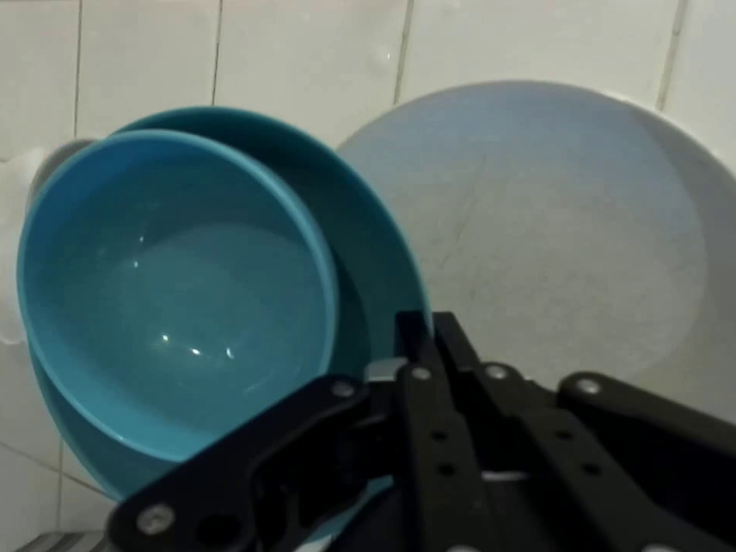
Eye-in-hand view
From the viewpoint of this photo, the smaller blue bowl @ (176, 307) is 185 millimeters away.
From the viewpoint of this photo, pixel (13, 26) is 376 millimeters away.
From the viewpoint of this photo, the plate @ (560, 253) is 247 millimeters away.
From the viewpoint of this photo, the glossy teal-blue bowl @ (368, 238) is 173 millimeters away.
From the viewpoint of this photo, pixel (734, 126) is 227 millimeters away.
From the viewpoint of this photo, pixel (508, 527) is 86 millimeters away.
